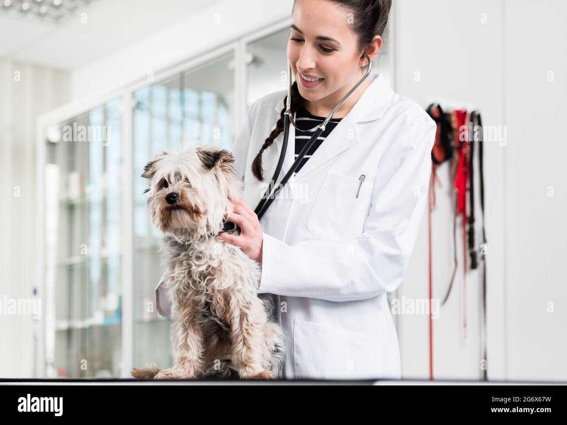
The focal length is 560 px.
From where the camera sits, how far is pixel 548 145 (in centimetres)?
283

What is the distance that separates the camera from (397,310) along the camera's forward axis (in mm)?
2353

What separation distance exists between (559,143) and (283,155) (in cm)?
221

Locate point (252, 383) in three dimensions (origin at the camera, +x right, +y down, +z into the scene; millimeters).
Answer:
(-39, 215, 700)

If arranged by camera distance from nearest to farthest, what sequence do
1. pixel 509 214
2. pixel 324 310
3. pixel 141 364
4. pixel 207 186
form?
pixel 207 186 < pixel 324 310 < pixel 509 214 < pixel 141 364

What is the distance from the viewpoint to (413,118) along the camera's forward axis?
3.54ft

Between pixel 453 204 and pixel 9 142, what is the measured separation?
12.5ft

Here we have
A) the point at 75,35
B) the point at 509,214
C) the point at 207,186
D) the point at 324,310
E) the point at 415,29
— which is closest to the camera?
the point at 207,186

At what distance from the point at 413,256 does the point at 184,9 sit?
2212 mm

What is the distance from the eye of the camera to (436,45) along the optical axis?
2550mm

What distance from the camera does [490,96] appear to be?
286 centimetres

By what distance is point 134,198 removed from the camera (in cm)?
351

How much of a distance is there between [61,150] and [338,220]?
12.7ft

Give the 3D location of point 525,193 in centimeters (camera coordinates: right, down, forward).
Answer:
(125, -10, 286)

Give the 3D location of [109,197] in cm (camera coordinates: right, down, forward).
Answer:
(-126, -11, 401)

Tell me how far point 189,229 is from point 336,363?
1.32 feet

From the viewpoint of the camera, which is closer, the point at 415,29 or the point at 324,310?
the point at 324,310

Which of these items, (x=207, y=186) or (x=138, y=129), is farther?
(x=138, y=129)

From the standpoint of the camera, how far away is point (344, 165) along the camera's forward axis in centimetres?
109

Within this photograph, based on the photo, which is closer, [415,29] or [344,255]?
[344,255]

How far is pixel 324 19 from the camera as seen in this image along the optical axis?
1.00m

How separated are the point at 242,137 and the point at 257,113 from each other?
7cm
